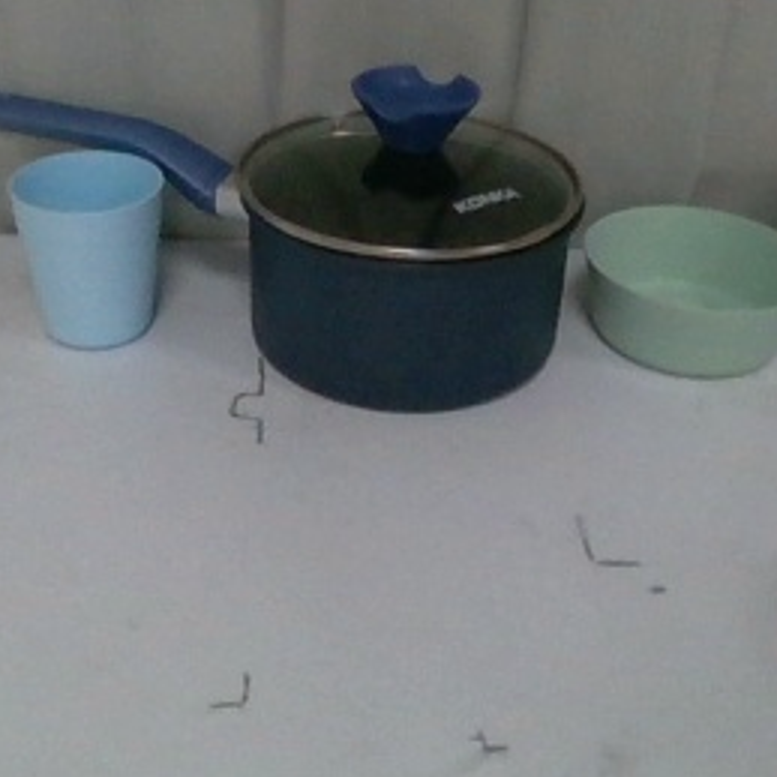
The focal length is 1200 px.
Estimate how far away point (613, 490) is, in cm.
53.6
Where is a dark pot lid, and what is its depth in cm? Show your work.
Location: (322, 181)
Endpoints: (241, 180), (579, 197)
Span in the image = sqrt((579 - 241)^2 + (197 - 180)^2) = 338 px
True span ≈ 16.3 cm
Distance = focal length * true span / span in the image = 1200 * 16.3 / 338 = 57.9 cm
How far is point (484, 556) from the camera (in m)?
0.498
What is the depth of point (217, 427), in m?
0.571
